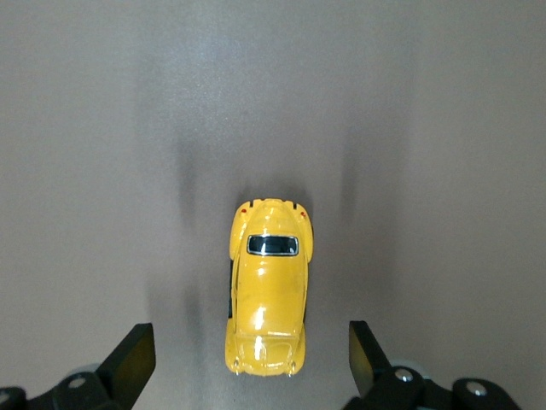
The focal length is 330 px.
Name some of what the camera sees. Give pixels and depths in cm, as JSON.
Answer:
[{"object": "car", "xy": [266, 286], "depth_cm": 18.1}]

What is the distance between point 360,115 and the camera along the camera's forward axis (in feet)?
0.652

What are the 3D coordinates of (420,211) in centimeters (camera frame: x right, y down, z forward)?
(9.2, 0.3, 20.9)

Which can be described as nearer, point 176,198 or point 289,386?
point 176,198

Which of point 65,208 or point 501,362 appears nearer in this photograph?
point 65,208

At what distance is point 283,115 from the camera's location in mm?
197

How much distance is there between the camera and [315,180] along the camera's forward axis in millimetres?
204

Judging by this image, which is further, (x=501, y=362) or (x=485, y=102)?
(x=501, y=362)

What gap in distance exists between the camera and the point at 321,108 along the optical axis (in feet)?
0.647

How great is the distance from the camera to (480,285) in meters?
0.219

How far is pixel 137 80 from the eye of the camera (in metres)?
0.191

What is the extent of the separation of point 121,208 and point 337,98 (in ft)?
0.482

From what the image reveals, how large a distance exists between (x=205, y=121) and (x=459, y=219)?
0.561 ft

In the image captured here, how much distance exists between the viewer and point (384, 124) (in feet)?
0.657

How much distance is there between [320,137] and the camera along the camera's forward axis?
20.0 cm

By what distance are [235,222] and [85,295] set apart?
0.359ft

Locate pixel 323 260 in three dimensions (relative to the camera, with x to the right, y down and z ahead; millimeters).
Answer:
(31, 35, 213)

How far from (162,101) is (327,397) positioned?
0.727ft
